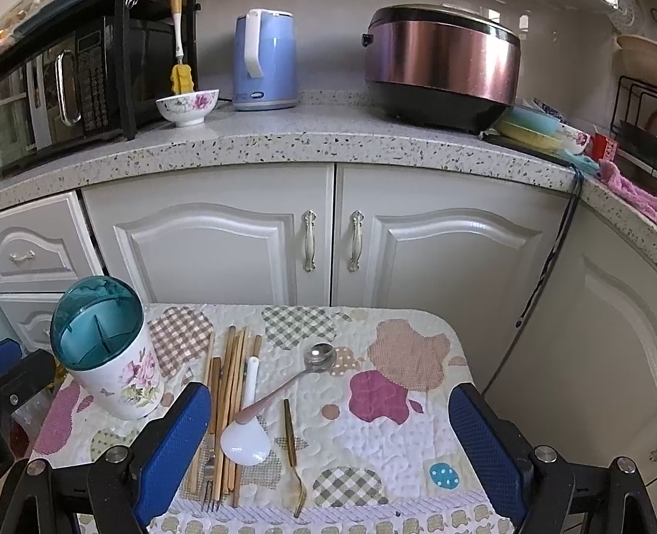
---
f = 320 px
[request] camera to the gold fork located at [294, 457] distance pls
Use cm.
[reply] That's 29 cm.
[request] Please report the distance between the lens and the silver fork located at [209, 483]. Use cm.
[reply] About 26 cm.
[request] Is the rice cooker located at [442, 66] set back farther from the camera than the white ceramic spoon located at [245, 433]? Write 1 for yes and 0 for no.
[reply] 1
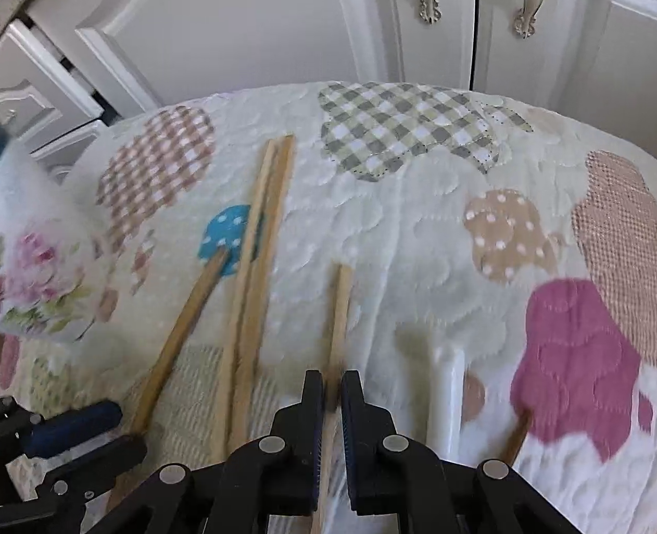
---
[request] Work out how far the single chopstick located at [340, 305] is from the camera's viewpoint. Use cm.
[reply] It's roughly 14 cm from the lens.
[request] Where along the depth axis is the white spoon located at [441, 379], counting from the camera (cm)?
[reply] It's about 11 cm away.
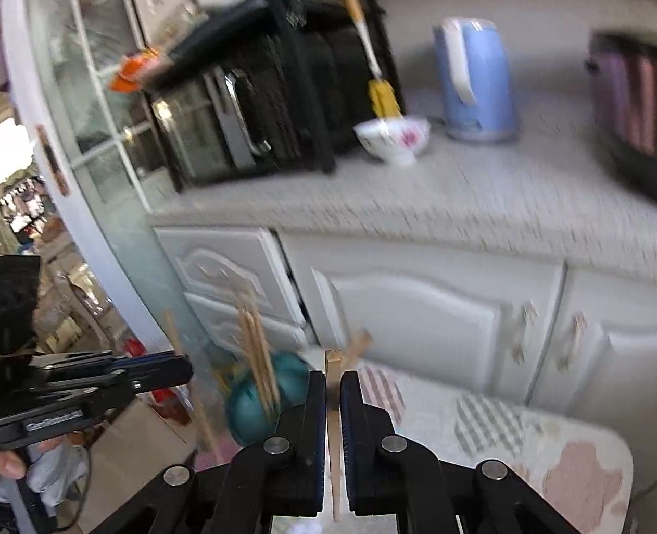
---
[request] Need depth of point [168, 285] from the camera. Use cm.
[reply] Point [168, 285] sits about 89 cm away.
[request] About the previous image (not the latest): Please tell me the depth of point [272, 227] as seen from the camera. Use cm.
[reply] 16 cm from the camera.
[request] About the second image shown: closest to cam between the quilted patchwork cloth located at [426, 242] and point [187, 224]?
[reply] That would be the quilted patchwork cloth located at [426, 242].
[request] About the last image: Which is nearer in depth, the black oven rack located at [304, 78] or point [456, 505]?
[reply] It's point [456, 505].
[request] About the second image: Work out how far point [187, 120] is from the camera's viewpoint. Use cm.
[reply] It's about 22 cm away.
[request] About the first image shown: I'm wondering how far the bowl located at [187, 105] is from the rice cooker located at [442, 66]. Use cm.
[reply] About 43 cm.
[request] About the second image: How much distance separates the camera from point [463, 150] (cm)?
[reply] That's 15 cm.
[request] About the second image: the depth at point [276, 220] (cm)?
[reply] It's about 16 cm away.
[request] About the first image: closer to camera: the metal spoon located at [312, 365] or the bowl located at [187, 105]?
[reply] The metal spoon, I think.
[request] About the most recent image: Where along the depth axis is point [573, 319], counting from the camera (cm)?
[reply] About 31 cm.
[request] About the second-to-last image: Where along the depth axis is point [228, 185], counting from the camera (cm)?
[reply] 18 cm from the camera.
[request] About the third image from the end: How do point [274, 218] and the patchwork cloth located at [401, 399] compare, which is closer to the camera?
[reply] The patchwork cloth located at [401, 399] sits closer.
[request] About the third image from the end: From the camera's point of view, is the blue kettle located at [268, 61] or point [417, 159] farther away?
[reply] The blue kettle located at [268, 61], it's more distant.
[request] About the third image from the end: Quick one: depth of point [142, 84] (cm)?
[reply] I'd estimate 52 cm.
